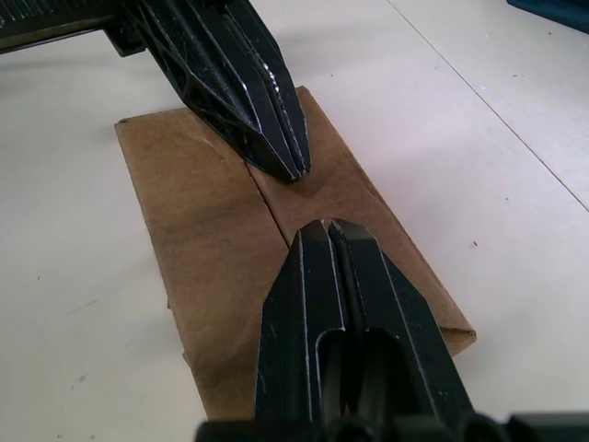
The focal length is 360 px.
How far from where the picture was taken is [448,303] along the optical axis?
0.098m

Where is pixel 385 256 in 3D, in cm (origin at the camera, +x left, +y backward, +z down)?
(-1.9, -7.8, 0.8)

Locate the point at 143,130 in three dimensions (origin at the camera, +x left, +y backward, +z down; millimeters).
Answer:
(53, -127, -31)

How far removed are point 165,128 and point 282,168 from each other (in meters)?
0.051

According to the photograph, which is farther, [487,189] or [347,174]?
[487,189]

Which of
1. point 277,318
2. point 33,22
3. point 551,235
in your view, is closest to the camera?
point 277,318

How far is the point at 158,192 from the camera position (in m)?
0.114

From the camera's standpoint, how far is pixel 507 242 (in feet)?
0.587

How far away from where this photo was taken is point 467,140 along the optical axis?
8.66 inches

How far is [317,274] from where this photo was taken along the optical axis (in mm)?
70

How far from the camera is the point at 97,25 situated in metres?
0.111

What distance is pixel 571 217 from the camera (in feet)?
0.639

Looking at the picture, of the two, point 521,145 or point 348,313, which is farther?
point 521,145

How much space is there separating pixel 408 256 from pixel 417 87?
0.177 m

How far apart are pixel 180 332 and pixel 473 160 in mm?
188

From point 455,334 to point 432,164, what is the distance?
13.0 cm

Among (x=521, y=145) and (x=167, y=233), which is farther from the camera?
(x=521, y=145)

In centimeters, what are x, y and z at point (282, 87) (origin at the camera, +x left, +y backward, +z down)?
(0.4, -10.9, -3.9)

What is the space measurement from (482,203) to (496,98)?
104 mm

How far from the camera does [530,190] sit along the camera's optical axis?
0.203 meters

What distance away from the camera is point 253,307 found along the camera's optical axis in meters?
0.094

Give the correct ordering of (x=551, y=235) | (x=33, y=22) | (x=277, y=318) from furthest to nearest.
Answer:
(x=551, y=235) → (x=33, y=22) → (x=277, y=318)
